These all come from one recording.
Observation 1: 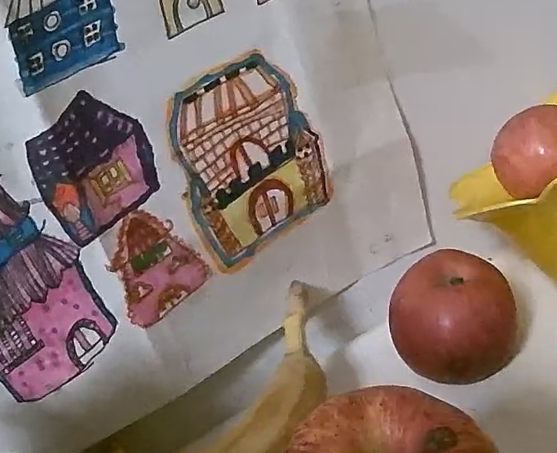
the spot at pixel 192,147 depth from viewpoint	0.324 meters
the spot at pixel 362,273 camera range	0.380 meters
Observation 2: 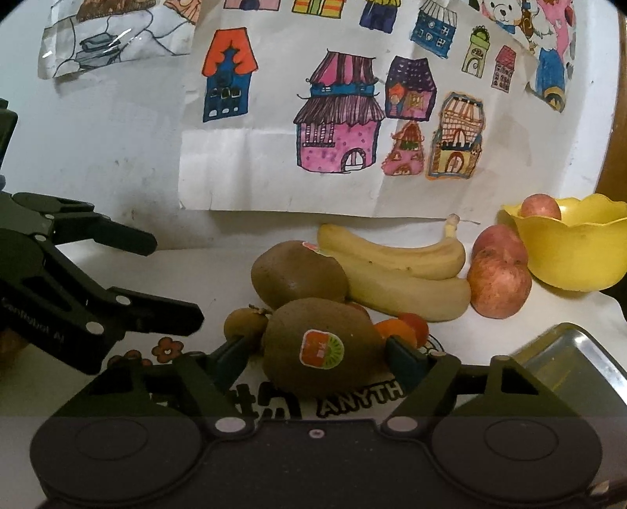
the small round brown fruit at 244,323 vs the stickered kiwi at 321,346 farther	the small round brown fruit
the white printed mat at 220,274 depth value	0.242 meters
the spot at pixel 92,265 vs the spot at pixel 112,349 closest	the spot at pixel 112,349
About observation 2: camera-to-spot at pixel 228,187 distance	0.235 meters
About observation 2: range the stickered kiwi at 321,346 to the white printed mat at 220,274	0.136 meters
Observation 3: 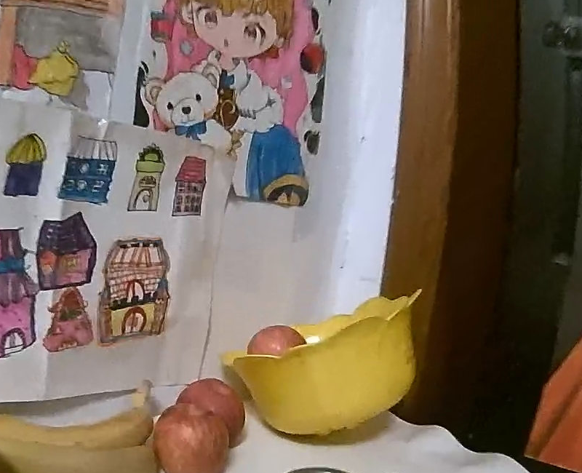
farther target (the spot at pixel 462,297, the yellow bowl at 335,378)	the spot at pixel 462,297
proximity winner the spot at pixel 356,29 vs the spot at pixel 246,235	the spot at pixel 246,235
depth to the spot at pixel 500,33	0.766 meters
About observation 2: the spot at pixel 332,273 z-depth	0.194 meters
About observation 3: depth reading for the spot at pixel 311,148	0.688 meters
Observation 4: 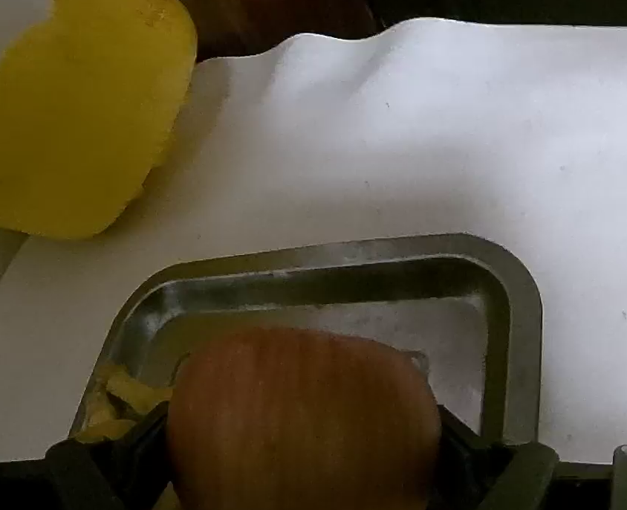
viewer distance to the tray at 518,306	0.203 meters
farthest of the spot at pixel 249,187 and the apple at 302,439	the spot at pixel 249,187
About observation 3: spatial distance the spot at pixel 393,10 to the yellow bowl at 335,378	0.515 meters
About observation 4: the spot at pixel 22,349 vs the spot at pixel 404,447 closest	the spot at pixel 404,447
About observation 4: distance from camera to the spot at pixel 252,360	0.109 meters
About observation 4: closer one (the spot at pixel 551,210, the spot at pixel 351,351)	the spot at pixel 351,351
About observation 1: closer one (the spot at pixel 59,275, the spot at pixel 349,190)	the spot at pixel 59,275
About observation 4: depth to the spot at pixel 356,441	0.100 meters
